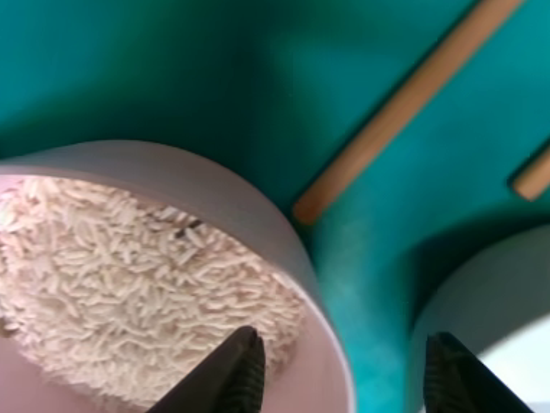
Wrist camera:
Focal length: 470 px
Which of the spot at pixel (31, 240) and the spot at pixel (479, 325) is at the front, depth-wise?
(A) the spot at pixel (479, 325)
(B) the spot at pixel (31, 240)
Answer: A
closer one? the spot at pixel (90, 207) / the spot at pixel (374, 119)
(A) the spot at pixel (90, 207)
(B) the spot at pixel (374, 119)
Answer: B
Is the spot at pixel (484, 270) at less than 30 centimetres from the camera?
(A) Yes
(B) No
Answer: A
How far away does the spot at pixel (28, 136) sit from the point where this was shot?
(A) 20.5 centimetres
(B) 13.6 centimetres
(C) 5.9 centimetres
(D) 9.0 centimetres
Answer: B
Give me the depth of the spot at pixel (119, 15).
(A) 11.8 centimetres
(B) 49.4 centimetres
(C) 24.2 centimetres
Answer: A
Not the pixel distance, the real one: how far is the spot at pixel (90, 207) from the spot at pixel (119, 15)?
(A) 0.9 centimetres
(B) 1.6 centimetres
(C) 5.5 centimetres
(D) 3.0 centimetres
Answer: C
